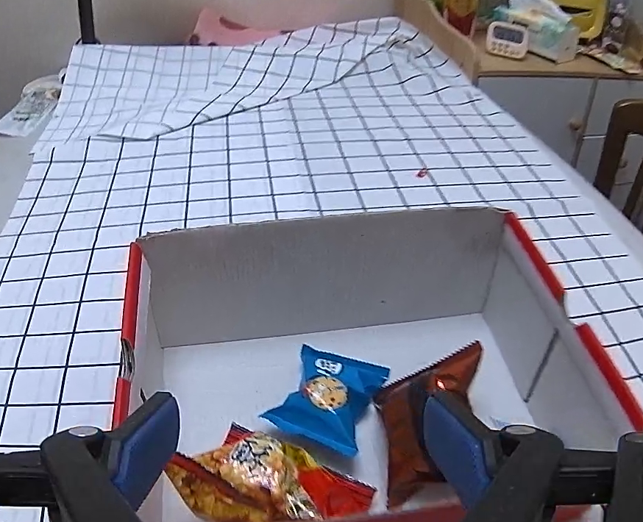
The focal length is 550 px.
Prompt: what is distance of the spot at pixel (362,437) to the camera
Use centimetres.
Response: 36.6 cm

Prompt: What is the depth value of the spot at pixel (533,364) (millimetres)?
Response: 376 mm

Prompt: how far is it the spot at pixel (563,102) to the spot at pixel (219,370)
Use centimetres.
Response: 87.6 cm

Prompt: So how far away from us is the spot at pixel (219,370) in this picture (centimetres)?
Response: 41.1 cm

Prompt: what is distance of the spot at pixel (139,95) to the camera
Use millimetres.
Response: 803 mm

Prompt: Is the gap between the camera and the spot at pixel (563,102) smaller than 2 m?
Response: Yes

